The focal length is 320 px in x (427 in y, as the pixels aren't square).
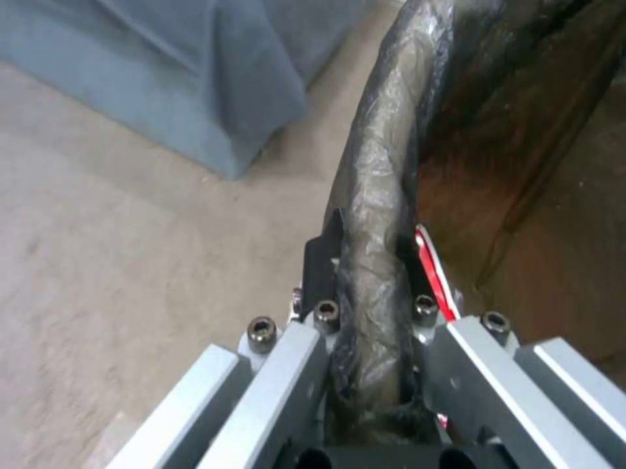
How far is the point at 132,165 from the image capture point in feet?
2.00

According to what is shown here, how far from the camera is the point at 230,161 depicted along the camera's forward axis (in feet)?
1.87

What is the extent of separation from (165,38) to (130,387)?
0.35m

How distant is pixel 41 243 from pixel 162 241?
0.620 feet

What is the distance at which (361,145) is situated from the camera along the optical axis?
0.12 metres

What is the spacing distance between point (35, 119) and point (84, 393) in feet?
1.65

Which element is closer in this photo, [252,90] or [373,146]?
[373,146]

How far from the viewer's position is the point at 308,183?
0.61m

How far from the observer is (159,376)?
42.2cm

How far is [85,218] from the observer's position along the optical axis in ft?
1.78

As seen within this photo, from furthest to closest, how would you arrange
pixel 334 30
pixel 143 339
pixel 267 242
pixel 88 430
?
pixel 334 30, pixel 267 242, pixel 143 339, pixel 88 430

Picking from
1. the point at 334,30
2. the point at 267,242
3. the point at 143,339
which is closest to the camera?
the point at 143,339

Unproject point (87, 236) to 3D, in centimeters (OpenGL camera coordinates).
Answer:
(-37.4, 0.5, -52.4)

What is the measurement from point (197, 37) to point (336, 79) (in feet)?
1.45

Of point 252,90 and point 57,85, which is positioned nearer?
point 252,90

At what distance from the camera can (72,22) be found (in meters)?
0.54

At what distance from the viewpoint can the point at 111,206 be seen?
559 millimetres

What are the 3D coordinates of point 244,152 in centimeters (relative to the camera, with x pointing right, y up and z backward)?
(-12.4, 11.7, -57.6)

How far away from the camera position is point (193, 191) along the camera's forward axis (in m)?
0.59

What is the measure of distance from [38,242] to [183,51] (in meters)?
0.34

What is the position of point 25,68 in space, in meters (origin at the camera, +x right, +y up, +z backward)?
(-0.643, 0.287, -0.708)

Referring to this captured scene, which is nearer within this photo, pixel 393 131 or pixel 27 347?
pixel 393 131

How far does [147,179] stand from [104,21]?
20.0 centimetres
